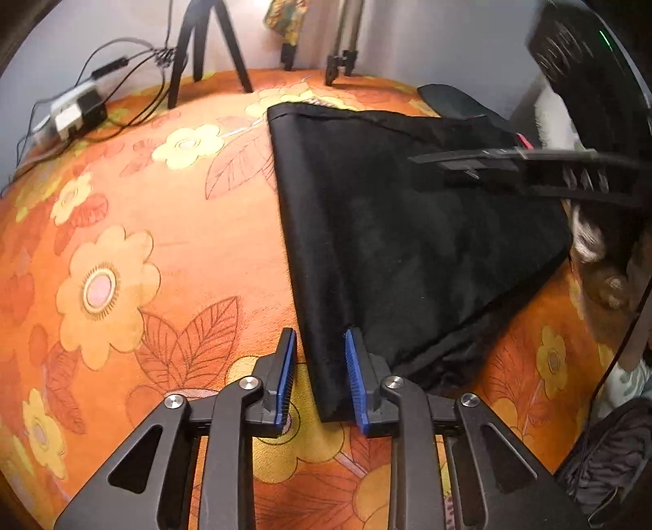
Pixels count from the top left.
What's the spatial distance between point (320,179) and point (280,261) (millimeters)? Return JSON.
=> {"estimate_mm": 71}
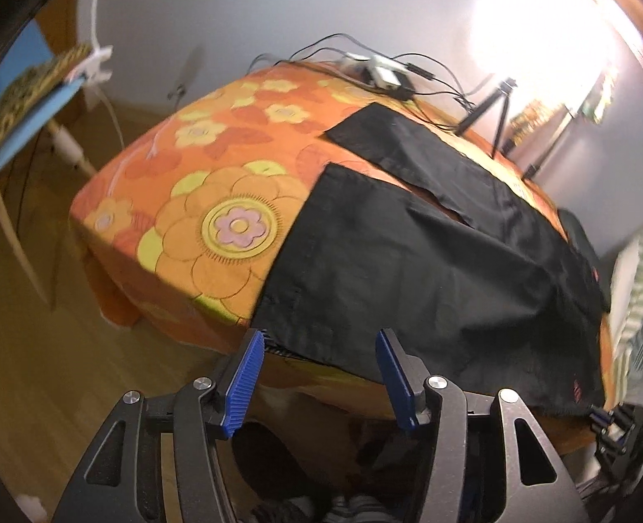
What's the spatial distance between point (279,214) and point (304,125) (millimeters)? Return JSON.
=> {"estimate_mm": 161}
